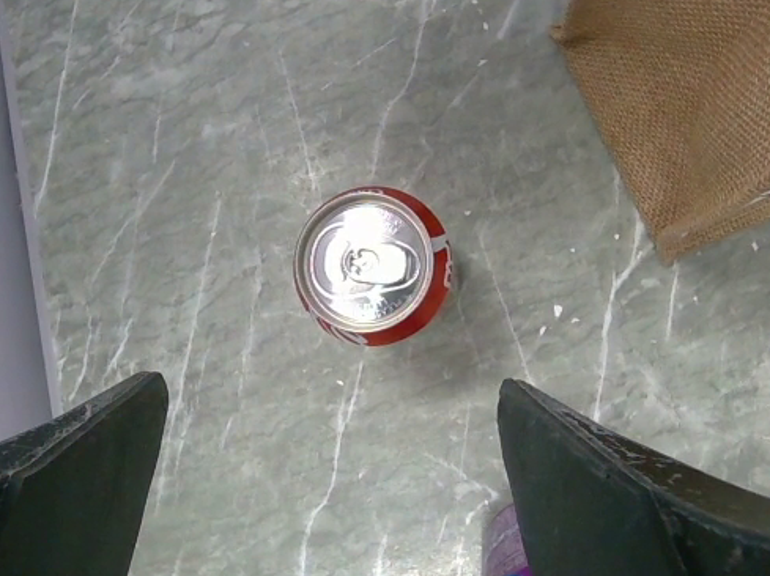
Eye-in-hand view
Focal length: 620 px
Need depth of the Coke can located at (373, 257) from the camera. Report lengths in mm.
237 mm
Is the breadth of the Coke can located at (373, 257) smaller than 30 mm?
no
